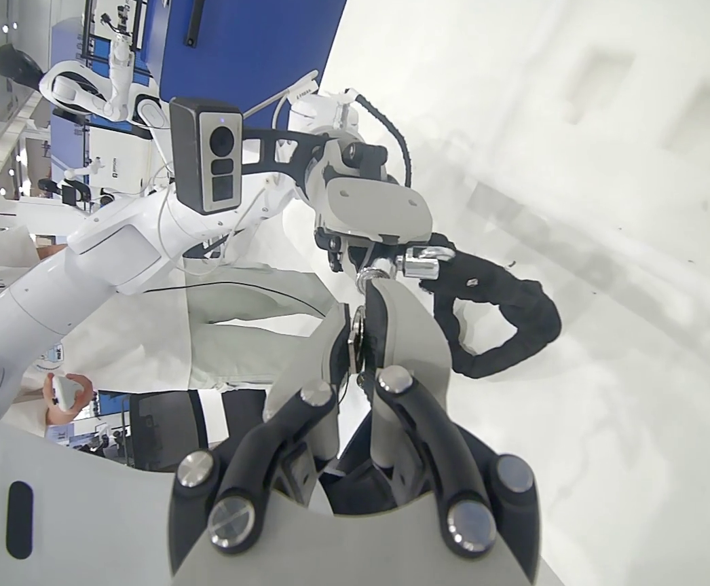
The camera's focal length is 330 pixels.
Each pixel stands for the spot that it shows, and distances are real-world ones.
The direct distance between the point at (43, 11) and the point at (609, 325) works out to 639.4 centimeters.
Between the point at (350, 83) and the point at (43, 11), the lens is nearest to the point at (350, 83).
In the depth comparison of the point at (520, 143) and the point at (496, 18), the closer one is the point at (520, 143).
Between the point at (574, 510) and the point at (662, 565), the one more in the foreground is the point at (662, 565).
Measured from the camera, the point at (609, 325) is 26.9 centimeters away.
The distance from the point at (662, 565) to the point at (520, 143) is 36.0 centimeters.
